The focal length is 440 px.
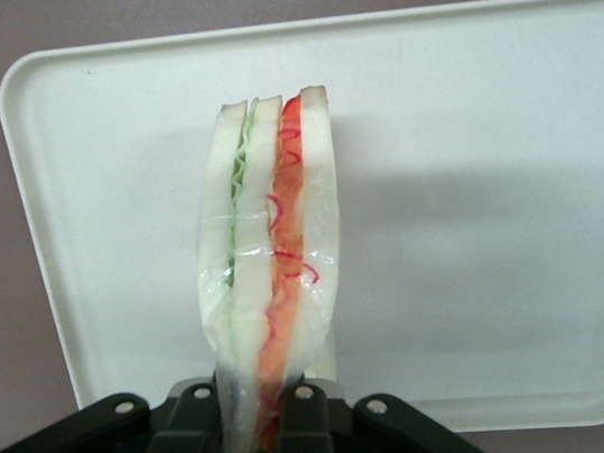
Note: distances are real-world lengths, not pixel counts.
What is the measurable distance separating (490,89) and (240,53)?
0.471ft

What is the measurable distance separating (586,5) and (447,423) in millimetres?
270

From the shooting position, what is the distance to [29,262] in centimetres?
28.9

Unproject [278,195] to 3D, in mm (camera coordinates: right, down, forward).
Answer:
(-8, -11, 155)

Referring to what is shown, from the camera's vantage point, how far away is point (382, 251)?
275 millimetres

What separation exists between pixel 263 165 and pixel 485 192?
158 millimetres

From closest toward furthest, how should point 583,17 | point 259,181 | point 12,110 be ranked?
point 259,181 → point 583,17 → point 12,110

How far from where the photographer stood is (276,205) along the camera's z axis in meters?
0.152

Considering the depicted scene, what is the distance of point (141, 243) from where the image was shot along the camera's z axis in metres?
0.280

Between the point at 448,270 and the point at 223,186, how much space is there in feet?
0.567

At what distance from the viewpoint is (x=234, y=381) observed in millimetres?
128

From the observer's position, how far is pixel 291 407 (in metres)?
0.111

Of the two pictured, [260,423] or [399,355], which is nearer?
[260,423]

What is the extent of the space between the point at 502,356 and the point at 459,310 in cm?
4.6

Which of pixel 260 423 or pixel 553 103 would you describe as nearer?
pixel 260 423

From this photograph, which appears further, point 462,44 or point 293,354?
point 462,44

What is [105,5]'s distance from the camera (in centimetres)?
24.2

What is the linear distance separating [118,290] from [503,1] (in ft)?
0.943

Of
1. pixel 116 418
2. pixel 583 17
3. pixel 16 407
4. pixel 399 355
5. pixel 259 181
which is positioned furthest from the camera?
pixel 16 407

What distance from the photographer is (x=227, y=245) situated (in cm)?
14.8

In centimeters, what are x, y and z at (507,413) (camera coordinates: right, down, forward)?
(14.2, 12.9, 30.3)

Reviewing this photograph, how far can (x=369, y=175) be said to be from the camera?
0.262 metres

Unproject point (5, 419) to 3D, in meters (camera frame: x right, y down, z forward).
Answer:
(-0.223, 0.145, 0.326)
